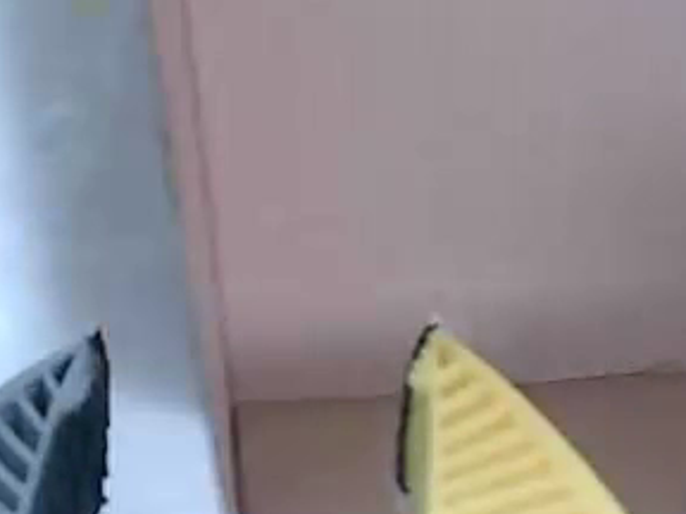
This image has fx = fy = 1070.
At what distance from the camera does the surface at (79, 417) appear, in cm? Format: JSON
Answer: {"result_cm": 11.5}
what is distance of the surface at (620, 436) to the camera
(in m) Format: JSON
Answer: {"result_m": 0.213}
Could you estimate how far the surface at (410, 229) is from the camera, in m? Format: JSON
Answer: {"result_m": 0.219}
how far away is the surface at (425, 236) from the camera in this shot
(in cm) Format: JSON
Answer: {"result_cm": 21.9}
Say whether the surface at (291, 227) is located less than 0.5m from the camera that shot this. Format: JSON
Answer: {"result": true}
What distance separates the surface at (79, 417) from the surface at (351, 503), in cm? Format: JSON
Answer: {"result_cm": 8.8}
